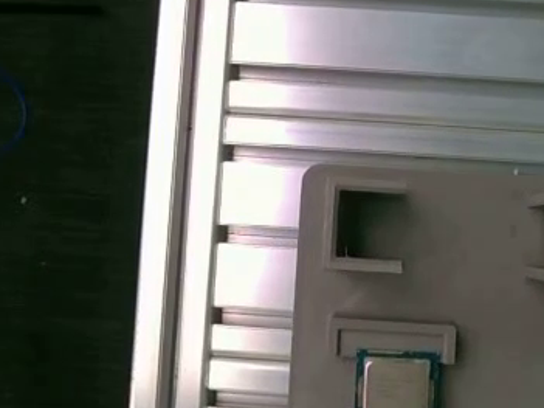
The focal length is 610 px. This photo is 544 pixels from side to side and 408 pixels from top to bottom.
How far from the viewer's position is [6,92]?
1.246 metres

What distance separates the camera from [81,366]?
1197 mm

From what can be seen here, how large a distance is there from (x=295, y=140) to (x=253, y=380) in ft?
0.390

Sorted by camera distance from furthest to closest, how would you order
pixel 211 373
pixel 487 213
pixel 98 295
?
pixel 98 295 → pixel 211 373 → pixel 487 213

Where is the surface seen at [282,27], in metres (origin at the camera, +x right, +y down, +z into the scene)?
(0.006, -0.087, 0.305)

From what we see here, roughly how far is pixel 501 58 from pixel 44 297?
3.603ft

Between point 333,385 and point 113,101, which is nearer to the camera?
point 333,385

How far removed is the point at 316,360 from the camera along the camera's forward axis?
0.946ft

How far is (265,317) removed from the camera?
30.2 cm

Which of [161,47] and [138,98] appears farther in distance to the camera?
[138,98]

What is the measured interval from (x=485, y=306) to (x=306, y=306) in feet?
0.278

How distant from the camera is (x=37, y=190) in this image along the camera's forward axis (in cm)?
122.7

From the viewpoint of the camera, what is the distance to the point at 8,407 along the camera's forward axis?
1211 mm

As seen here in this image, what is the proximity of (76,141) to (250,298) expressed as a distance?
3.281 ft

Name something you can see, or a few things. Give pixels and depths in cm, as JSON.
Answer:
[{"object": "mauve-grey tray", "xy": [471, 311], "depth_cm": 27.9}]

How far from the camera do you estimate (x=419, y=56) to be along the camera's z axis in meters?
0.295

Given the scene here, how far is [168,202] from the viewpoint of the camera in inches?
12.15

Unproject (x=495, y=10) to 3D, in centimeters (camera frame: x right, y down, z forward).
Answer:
(11.0, -9.6, 29.2)
